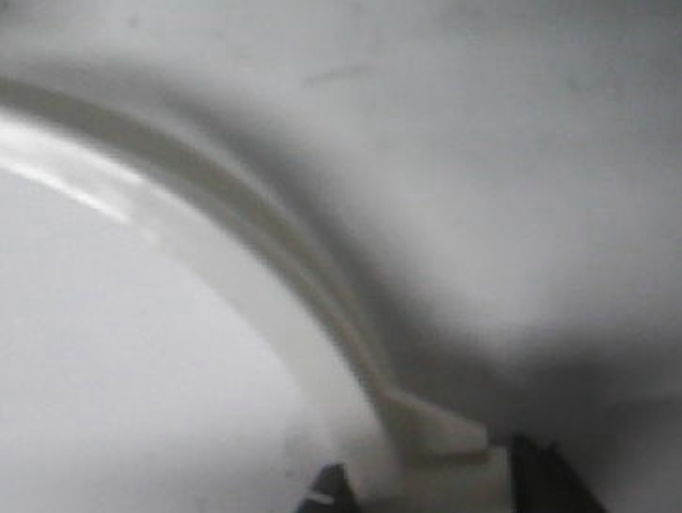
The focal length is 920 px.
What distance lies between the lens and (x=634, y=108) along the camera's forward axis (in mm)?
113

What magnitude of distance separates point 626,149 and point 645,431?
0.038m

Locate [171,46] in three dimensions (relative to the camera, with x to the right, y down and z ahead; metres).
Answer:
(-0.022, -0.028, 0.125)

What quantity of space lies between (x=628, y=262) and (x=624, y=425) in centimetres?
2.3

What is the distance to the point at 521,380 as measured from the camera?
12.4 cm

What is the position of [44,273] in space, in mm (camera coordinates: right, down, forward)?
(-42, 2, 137)

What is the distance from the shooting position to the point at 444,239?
122mm

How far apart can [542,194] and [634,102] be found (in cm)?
1.6

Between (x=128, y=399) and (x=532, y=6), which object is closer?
(x=532, y=6)

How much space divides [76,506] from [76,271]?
0.037m

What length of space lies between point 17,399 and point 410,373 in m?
0.059

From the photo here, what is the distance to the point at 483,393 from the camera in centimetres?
12.6

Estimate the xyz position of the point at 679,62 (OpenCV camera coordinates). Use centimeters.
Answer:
(4.1, -2.4, 11.1)

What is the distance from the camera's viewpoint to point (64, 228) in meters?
0.135

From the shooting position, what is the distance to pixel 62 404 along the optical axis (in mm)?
141

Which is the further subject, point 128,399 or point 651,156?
point 128,399

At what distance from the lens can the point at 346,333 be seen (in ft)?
0.385

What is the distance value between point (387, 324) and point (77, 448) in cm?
5.1

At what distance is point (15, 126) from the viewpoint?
0.112m

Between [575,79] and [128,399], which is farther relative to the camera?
[128,399]

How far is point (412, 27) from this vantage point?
0.118 metres
